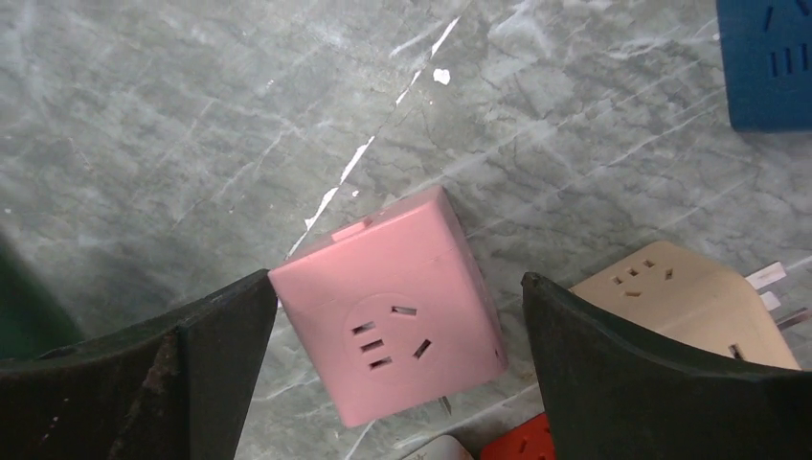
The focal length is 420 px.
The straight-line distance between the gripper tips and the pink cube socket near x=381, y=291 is 0.026 metres.
